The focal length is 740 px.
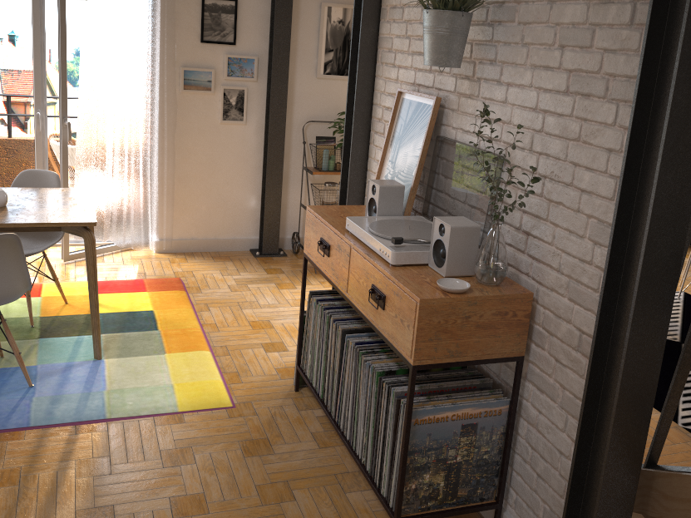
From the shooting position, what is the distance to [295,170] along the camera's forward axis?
19.5ft

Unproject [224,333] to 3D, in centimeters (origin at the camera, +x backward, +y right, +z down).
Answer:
(-439, -72, 43)

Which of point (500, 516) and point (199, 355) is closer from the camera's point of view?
point (500, 516)

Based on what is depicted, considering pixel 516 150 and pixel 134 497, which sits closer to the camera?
pixel 516 150

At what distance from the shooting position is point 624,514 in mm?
2180

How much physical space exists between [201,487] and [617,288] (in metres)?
1.78

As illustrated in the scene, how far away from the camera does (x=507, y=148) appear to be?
2.67 meters

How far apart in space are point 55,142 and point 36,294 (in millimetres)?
1897

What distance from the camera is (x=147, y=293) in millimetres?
4848

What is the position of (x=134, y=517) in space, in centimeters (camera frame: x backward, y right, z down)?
(-274, -77, 94)

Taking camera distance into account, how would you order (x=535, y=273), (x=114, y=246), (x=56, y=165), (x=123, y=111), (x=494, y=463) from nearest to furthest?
1. (x=535, y=273)
2. (x=494, y=463)
3. (x=123, y=111)
4. (x=114, y=246)
5. (x=56, y=165)

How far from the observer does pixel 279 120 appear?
560 cm

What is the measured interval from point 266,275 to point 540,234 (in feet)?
10.5

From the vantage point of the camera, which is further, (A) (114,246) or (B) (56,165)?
(B) (56,165)

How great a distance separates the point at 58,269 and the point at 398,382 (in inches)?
133

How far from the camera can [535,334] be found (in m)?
2.55

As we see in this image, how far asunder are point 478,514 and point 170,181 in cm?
358

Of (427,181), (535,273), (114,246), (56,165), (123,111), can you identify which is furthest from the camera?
(56,165)

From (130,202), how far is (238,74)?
1.27m

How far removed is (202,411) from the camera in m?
3.49

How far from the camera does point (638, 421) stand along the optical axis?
2086 mm

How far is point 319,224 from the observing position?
3.30 m

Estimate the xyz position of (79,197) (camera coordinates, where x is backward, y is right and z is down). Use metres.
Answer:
(-4.15, -1.50, -0.35)
